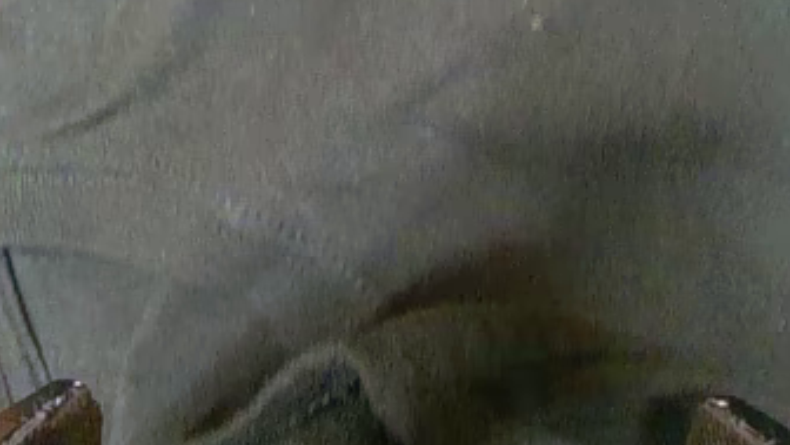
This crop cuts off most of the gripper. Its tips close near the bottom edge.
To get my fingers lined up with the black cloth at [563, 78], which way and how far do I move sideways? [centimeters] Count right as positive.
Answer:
3.4
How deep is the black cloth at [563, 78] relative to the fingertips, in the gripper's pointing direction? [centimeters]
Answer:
8.0
